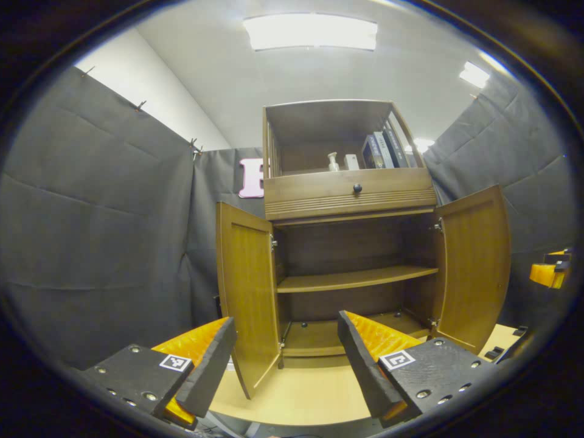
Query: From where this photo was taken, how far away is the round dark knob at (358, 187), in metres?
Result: 0.074 metres
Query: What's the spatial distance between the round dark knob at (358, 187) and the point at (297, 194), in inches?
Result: 1.0 inches
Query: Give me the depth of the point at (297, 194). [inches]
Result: 3.1 inches
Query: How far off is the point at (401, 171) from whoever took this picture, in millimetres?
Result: 75 millimetres
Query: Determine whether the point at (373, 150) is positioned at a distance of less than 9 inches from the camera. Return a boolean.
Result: true
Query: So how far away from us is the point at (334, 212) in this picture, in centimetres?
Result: 7.5 centimetres
